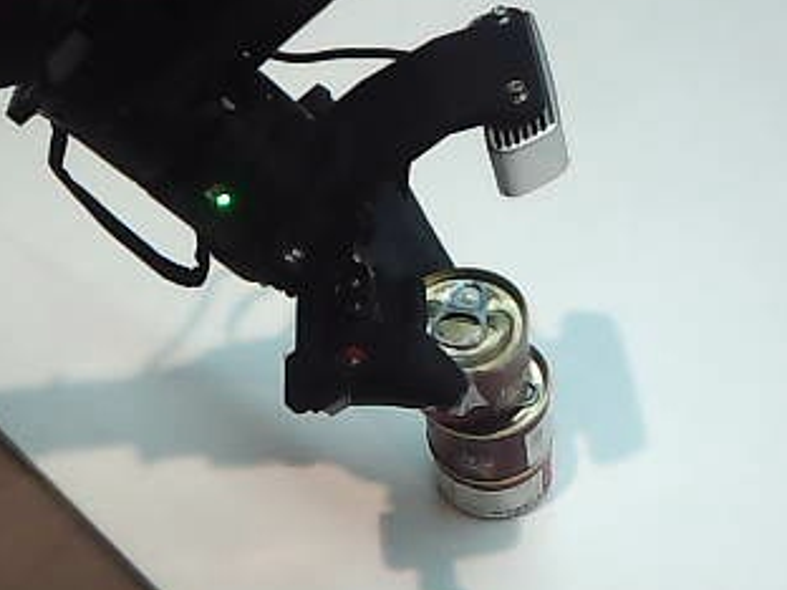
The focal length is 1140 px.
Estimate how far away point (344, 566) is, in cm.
52.8
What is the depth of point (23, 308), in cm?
67.1
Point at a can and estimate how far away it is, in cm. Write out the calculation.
Position in the image: (475, 308)
Edge pixels: (472, 272), (485, 407)
Size in pixels = √((485 - 472)² + (407 - 272)²) = 136 px
Physical size ≈ 5.4 cm
Depth = focal length × physical size / size in pixels = 1140 × 5.4 / 136 = 45.3 cm
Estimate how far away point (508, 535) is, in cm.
51.6
